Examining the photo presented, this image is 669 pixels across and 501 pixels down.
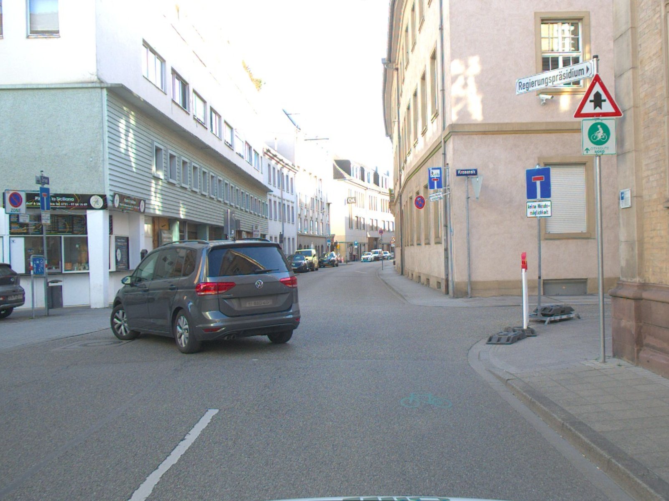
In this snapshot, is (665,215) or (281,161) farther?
(281,161)

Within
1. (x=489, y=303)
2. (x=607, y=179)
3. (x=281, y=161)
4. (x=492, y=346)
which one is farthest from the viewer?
(x=281, y=161)

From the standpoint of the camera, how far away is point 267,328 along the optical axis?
9743 mm

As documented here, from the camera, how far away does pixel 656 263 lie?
24.9 ft

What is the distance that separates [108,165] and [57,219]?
2496 millimetres

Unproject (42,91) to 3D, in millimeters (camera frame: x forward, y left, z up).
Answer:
(20347, 8663, 4501)

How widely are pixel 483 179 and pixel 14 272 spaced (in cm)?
1312

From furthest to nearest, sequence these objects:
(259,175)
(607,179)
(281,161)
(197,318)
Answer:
(281,161)
(259,175)
(607,179)
(197,318)

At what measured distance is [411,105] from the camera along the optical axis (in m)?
31.4

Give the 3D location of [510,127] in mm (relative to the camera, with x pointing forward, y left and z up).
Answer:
(20187, -5318, 3533)

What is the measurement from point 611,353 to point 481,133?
41.4 feet

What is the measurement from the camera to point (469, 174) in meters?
19.9

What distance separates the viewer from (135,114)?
22789 millimetres

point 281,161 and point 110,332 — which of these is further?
point 281,161

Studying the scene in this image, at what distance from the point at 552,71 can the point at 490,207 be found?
11915 mm

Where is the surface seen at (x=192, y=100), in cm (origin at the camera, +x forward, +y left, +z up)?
(3171, 663, 668)

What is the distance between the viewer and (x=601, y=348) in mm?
9143

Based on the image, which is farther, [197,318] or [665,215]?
[197,318]

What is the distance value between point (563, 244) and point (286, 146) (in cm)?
5417

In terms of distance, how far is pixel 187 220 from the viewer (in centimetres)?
3072

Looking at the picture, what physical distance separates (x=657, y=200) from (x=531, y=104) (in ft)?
44.0

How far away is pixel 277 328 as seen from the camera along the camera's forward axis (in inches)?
387

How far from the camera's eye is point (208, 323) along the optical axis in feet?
30.8
